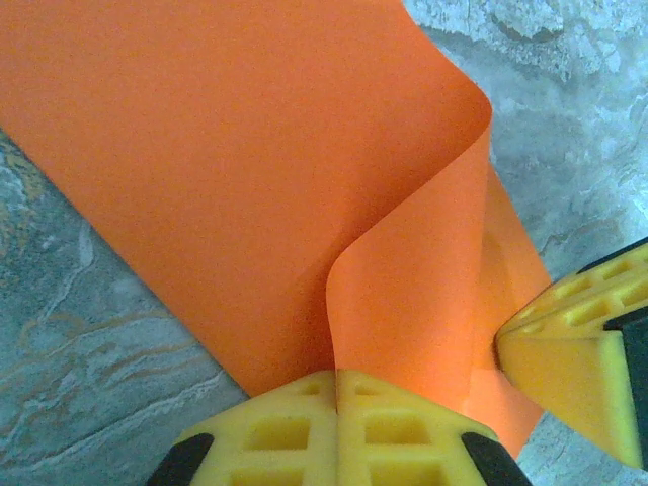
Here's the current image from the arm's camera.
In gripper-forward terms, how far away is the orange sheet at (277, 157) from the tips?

0.021 metres.

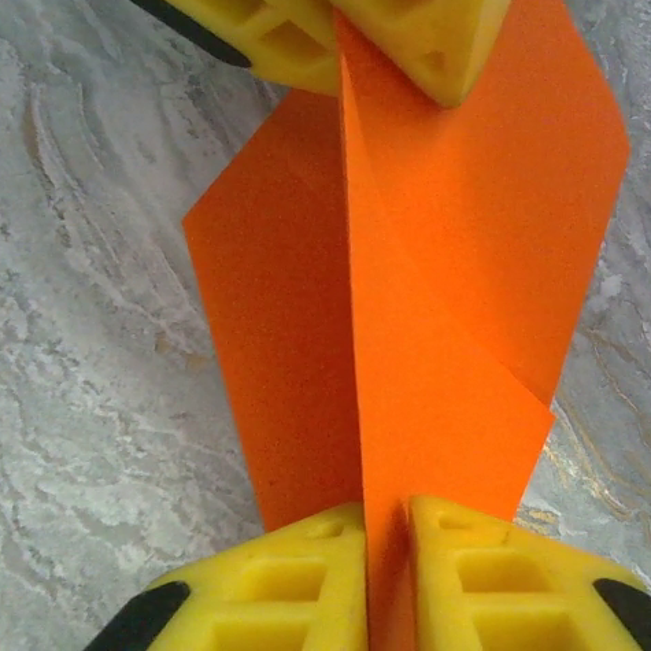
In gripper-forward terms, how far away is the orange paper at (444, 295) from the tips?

0.037 metres.

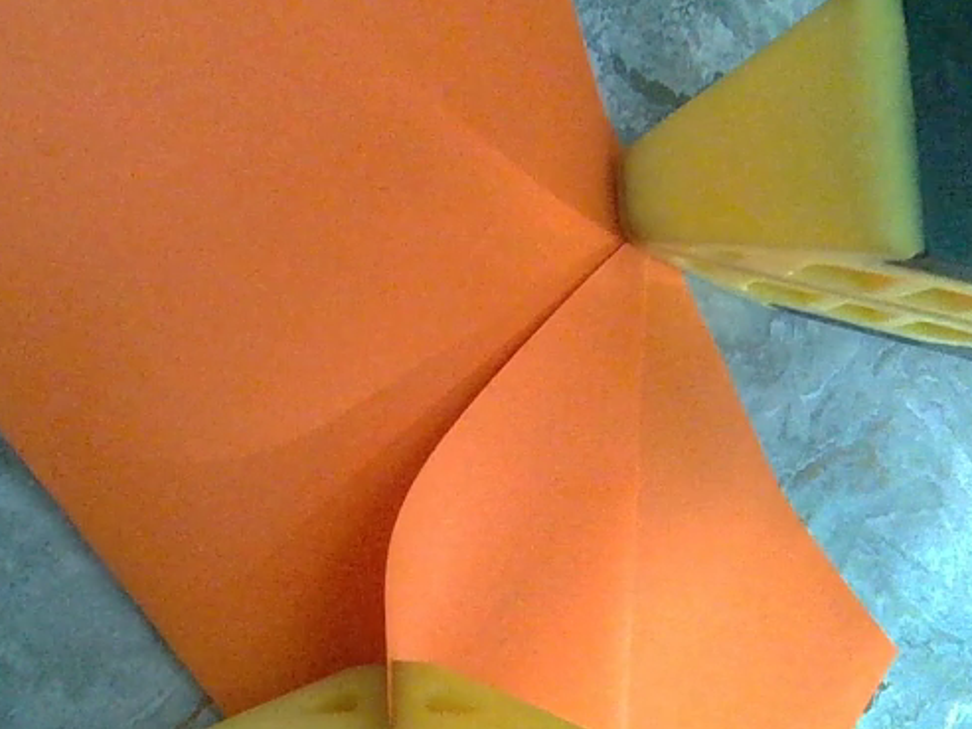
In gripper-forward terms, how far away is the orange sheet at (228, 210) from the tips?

0.019 metres.

